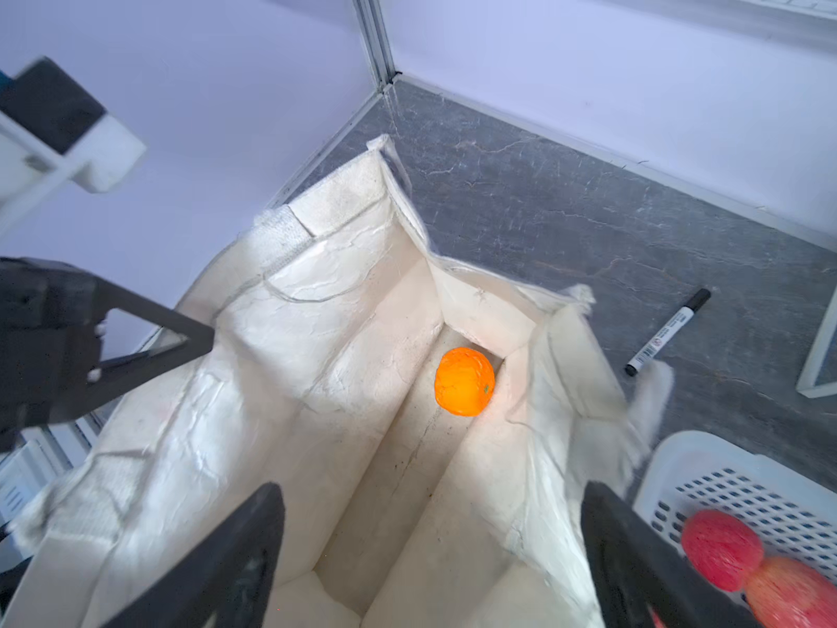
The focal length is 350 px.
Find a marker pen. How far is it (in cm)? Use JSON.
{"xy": [696, 302], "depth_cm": 41.4}
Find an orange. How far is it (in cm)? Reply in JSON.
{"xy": [466, 380], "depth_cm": 37.2}
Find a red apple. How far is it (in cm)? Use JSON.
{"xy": [724, 550], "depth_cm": 28.5}
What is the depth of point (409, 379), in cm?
41.1
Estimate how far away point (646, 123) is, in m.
0.48
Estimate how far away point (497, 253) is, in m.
0.49
